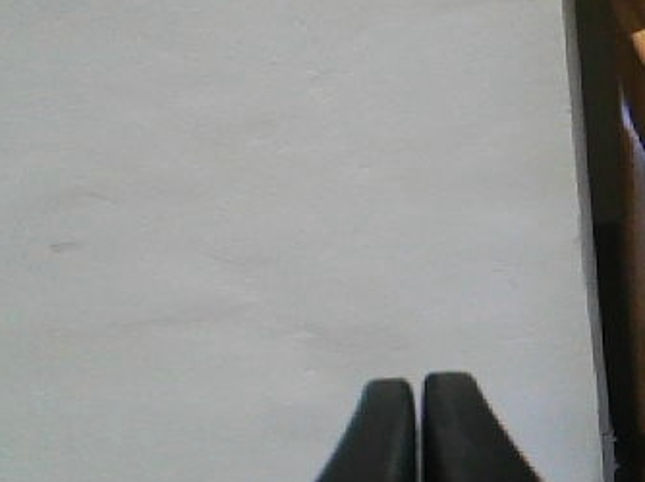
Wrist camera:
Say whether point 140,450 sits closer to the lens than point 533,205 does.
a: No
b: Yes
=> a
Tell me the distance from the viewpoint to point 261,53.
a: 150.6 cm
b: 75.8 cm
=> b
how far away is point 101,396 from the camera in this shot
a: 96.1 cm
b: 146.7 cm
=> a
